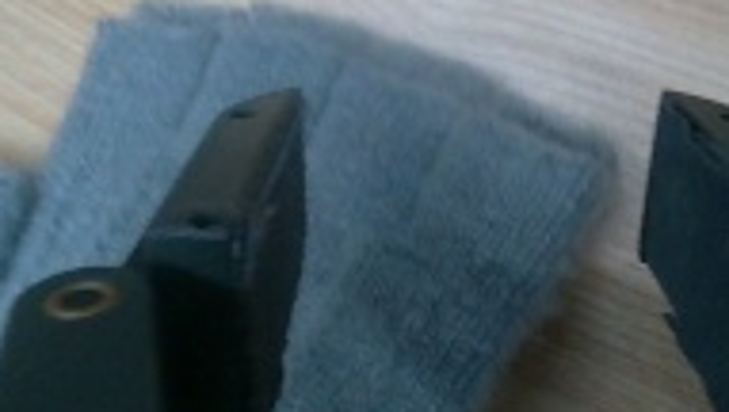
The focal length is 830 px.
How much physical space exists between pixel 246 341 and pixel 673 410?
77mm

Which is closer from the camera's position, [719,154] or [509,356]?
[719,154]

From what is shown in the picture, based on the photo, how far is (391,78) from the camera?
13.3 centimetres

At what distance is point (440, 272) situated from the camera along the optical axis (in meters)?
0.113

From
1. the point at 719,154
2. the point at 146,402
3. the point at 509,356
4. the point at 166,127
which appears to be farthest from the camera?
the point at 166,127

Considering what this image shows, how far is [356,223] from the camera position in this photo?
122 mm

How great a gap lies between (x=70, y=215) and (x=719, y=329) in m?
0.102

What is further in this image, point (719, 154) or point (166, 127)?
point (166, 127)

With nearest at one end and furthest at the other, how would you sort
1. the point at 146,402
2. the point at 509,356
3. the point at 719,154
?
the point at 146,402 → the point at 719,154 → the point at 509,356

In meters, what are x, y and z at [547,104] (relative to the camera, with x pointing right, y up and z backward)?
(0.032, 0.018, -0.142)

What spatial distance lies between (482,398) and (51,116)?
0.105 m

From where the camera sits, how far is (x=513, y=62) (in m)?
0.146

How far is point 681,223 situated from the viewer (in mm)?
91

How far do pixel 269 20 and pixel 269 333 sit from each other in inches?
3.37

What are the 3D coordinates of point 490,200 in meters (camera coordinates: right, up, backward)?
(0.018, 0.001, -0.116)

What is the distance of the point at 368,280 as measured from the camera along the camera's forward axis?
0.116 m

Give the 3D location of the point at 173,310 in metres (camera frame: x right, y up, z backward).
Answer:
(-0.017, -0.009, -0.074)

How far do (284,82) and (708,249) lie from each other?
0.078m

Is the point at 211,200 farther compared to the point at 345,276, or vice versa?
the point at 345,276

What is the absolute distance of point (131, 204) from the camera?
137 millimetres

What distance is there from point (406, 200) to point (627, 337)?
41 mm

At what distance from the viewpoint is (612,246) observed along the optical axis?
12.2cm

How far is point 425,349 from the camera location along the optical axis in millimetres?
109
